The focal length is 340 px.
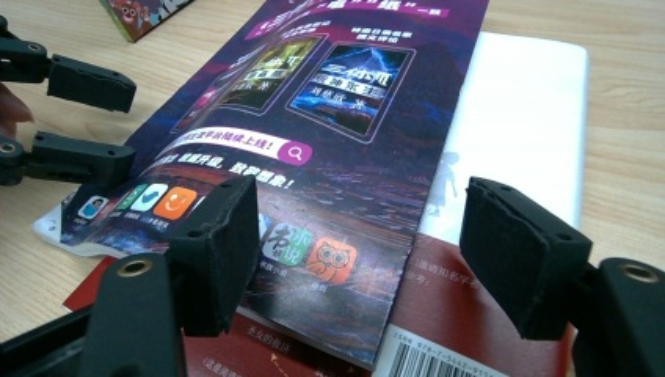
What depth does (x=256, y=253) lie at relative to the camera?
0.094 m

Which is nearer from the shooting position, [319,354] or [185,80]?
[319,354]

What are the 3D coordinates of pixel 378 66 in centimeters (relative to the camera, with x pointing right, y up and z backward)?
(2.3, 5.9, -16.5)

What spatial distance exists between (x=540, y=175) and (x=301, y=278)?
0.321 ft

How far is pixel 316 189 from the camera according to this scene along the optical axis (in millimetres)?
123

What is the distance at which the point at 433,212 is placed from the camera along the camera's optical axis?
4.76 inches

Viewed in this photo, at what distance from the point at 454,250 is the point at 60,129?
0.838ft

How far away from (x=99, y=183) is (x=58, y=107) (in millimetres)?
122

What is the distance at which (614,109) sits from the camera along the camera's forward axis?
0.200m

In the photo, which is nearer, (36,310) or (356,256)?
(356,256)

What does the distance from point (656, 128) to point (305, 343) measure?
224 millimetres

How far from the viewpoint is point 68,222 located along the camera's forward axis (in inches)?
6.55

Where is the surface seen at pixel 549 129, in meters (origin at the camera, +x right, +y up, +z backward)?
(0.092, 0.025, -0.143)

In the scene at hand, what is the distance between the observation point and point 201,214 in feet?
0.242

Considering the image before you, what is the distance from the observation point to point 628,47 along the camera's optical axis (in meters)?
0.234

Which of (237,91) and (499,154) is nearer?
(499,154)

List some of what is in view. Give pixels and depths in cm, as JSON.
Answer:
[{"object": "red book", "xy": [471, 313], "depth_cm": 10.0}, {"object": "white book", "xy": [518, 118], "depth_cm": 14.7}]

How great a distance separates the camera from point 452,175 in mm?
131
